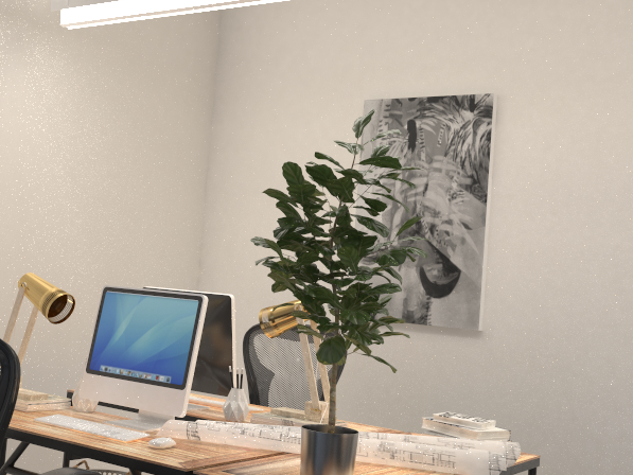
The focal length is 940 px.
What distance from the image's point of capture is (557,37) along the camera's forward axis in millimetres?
4693

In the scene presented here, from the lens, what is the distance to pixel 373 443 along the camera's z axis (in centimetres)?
301

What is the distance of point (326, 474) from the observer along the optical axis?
2.59m

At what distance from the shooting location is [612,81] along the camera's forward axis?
4539 millimetres

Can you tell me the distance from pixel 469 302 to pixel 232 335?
1.46 metres

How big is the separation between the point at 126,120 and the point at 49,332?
1245mm

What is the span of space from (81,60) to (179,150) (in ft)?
3.02

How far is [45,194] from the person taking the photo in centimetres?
462

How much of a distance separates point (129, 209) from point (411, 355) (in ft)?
5.64

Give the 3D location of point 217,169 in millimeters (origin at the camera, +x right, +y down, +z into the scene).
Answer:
(-602, -418, 5707)

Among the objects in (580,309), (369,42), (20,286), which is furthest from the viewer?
(369,42)

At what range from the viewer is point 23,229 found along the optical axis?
4511 millimetres

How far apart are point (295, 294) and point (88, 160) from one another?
264cm

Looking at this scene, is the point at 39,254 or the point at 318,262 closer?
the point at 39,254

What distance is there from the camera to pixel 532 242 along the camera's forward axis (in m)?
4.67

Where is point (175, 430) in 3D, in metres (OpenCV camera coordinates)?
(-0.46, 0.63, 3.07)

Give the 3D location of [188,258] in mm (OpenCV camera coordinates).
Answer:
(-771, 125, 5614)

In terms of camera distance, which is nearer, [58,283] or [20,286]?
[20,286]

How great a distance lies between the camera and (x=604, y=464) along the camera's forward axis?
4.42 metres

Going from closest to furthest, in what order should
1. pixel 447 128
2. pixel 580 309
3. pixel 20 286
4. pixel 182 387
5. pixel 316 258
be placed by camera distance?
pixel 316 258, pixel 182 387, pixel 20 286, pixel 580 309, pixel 447 128

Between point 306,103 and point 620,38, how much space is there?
67.9 inches

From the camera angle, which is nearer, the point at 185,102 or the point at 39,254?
the point at 39,254

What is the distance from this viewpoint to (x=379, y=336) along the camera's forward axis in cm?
264
